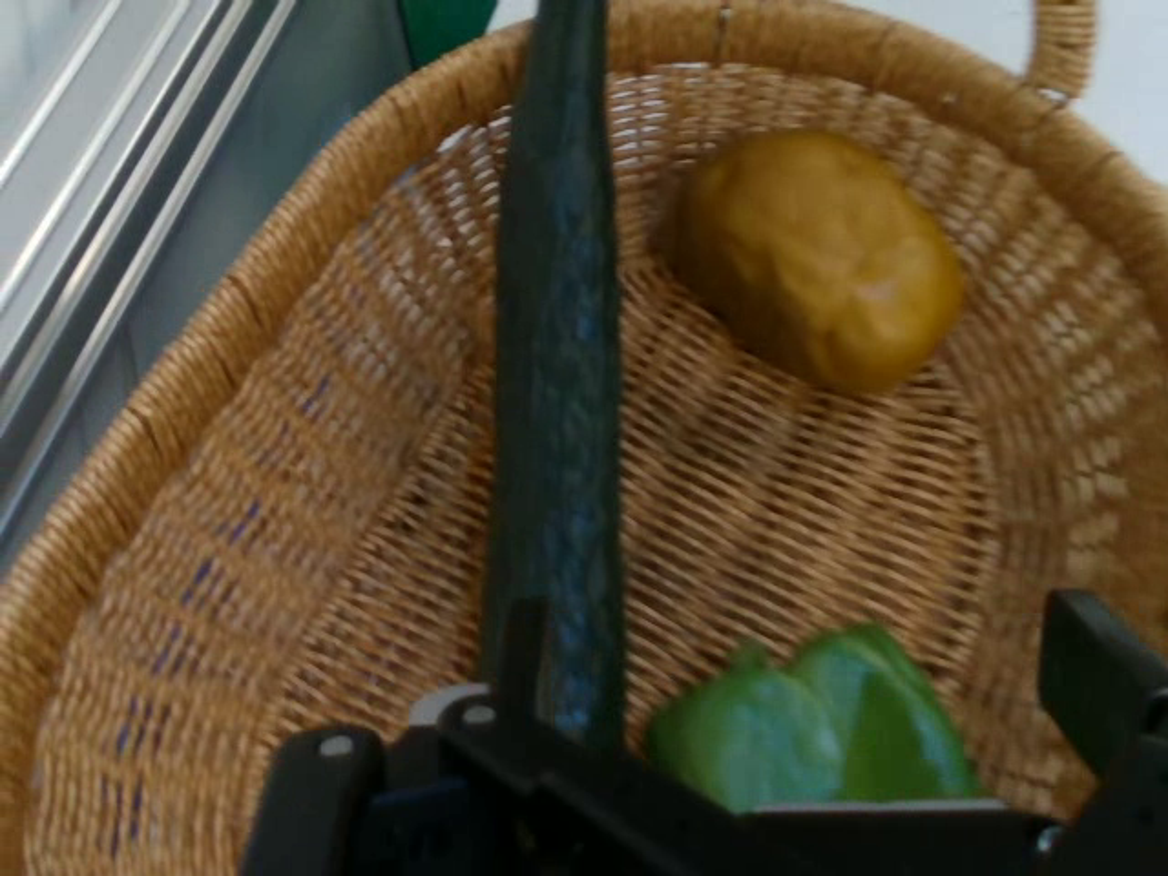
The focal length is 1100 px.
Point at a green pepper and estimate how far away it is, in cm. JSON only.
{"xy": [842, 725], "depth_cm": 24.2}
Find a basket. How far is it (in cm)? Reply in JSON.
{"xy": [252, 570], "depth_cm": 31.5}
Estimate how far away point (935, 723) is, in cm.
24.5
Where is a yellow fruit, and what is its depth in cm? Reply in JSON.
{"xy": [805, 241], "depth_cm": 30.7}
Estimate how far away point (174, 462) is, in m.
0.288
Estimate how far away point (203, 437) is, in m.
0.294
